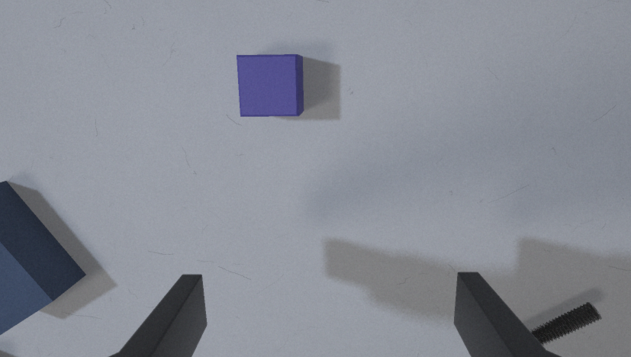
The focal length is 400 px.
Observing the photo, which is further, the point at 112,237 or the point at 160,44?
the point at 112,237

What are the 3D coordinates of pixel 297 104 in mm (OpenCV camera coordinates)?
(-8, -32, 171)

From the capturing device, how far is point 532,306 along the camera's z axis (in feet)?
0.710

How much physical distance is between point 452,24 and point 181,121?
5.49 inches

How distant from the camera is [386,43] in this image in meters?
0.186

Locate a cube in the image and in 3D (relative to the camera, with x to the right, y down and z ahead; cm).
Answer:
(270,85), at (-1.9, -4.0, 16.9)

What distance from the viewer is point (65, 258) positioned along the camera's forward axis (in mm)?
222

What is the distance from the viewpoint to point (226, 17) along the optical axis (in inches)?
7.38

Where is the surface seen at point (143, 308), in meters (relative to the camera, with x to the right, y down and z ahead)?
(-0.101, 0.076, 0.232)

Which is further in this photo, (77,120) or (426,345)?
(426,345)

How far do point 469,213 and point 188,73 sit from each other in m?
0.159

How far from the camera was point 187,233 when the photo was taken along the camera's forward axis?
0.715 feet

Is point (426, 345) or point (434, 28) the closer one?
point (434, 28)

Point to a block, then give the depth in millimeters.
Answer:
(26, 262), 201 millimeters

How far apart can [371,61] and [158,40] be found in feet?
0.339

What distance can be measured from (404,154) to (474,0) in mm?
76

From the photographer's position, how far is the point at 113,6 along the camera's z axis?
189mm

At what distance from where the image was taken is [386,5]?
0.182 m

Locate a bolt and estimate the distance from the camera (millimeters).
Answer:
[567,323], 201 millimeters

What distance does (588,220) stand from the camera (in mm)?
202
